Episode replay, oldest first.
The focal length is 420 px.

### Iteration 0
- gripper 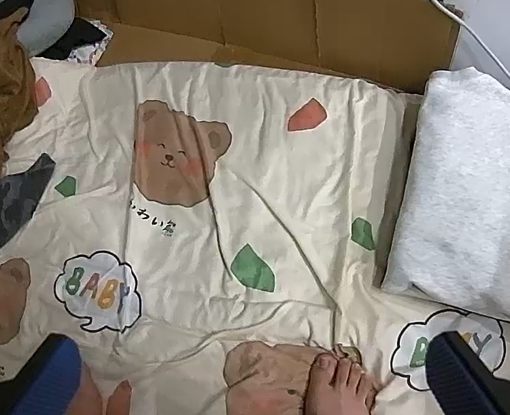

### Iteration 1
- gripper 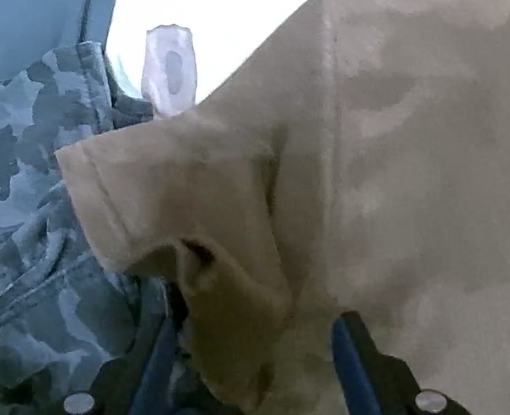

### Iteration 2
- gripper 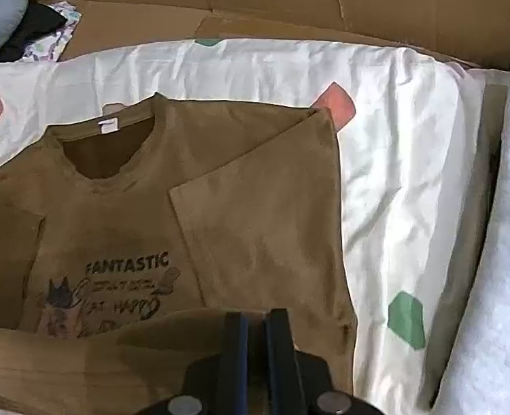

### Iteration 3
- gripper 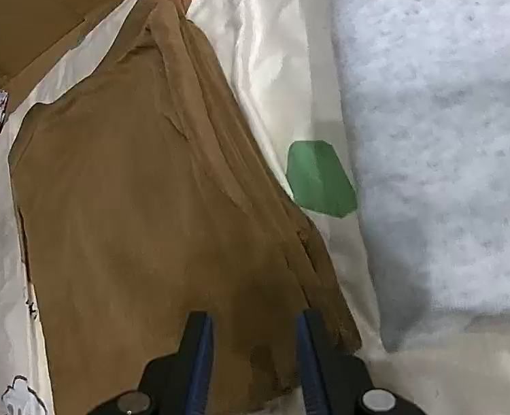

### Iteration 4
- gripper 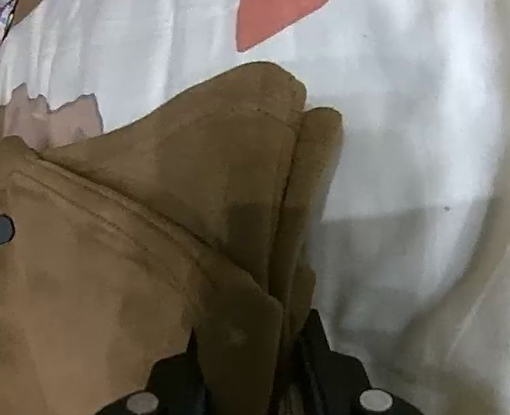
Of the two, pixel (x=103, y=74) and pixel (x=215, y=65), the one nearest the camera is pixel (x=215, y=65).
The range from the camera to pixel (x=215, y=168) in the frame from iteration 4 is 13.7 cm.
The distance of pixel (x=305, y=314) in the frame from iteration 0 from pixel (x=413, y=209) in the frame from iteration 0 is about 20.2 cm.
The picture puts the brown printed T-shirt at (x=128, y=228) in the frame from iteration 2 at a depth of 47.0 cm.
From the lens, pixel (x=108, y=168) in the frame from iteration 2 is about 50.9 cm away.
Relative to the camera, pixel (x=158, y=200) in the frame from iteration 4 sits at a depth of 15.0 cm.
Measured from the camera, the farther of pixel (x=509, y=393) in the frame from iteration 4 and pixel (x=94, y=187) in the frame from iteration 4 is pixel (x=94, y=187) in the frame from iteration 4.
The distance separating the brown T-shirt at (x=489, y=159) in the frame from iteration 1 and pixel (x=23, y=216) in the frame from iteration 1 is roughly 27.6 cm.
